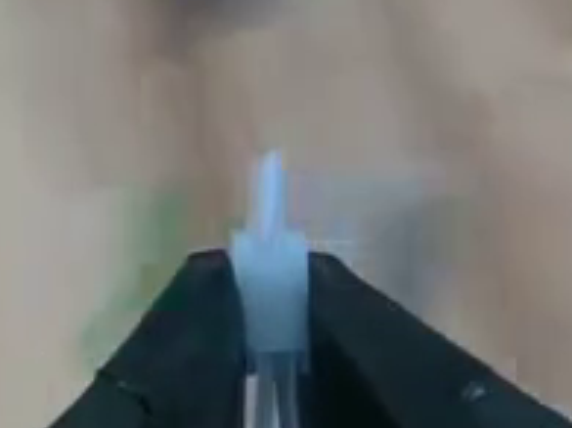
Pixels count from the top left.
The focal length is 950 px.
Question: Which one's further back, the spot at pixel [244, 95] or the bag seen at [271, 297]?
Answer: spot at pixel [244, 95]

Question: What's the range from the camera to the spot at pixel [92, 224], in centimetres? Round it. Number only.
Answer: 37

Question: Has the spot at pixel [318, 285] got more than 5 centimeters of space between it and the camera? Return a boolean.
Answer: true

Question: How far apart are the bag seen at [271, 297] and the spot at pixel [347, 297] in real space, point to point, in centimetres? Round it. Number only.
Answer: 1

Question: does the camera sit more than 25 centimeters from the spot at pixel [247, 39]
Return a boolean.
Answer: true

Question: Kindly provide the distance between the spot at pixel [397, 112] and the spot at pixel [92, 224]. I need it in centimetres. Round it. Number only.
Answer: 13

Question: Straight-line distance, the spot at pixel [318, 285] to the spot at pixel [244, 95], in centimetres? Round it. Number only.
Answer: 30

